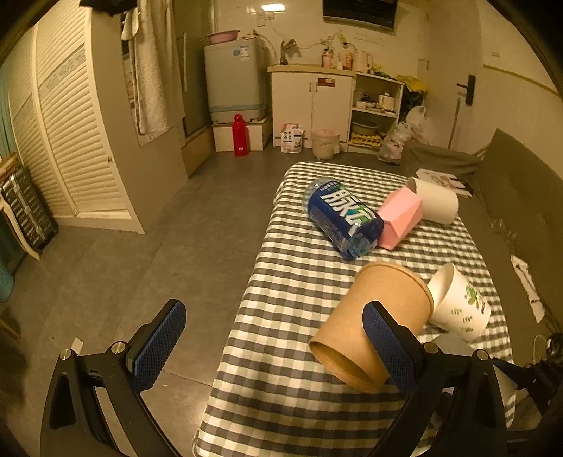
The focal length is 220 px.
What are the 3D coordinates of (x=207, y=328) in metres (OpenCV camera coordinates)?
(-0.241, 0.322, 0.716)

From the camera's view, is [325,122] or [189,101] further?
[325,122]

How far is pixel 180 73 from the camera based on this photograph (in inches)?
44.08

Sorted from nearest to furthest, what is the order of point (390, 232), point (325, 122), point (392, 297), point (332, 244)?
point (392, 297)
point (390, 232)
point (332, 244)
point (325, 122)

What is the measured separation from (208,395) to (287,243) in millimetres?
593

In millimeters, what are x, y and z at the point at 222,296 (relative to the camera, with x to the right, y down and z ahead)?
(-200, 219, 817)

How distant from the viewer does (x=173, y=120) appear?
1120mm

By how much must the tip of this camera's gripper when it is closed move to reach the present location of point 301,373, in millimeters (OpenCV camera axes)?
(26, 89, 42)

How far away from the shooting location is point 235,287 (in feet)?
2.781

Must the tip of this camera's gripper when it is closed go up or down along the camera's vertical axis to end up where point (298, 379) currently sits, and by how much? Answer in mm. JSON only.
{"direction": "down", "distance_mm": 93}

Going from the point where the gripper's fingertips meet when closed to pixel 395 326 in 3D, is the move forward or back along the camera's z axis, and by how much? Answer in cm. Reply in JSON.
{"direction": "back", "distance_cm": 5.3}

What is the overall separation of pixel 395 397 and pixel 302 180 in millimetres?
395

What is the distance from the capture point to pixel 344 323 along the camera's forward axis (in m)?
0.142

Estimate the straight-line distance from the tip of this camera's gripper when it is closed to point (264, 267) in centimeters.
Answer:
13.6

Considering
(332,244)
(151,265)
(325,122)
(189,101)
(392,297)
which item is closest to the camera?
(392,297)

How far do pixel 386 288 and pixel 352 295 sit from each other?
2.9cm

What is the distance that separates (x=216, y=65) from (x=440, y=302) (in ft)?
6.719

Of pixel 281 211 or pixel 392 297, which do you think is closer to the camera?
pixel 392 297

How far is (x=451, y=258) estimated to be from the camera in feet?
0.853

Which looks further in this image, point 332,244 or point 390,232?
point 332,244

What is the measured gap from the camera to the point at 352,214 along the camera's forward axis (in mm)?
239

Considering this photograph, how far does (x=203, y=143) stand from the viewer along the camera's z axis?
171.2cm

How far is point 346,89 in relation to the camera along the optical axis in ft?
4.790

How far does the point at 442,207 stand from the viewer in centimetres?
28.9

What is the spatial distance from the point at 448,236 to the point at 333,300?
27.2cm

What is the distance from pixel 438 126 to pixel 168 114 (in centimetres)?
212.8

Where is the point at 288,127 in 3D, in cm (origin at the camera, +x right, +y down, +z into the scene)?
(12.7, -98.8, 170.7)
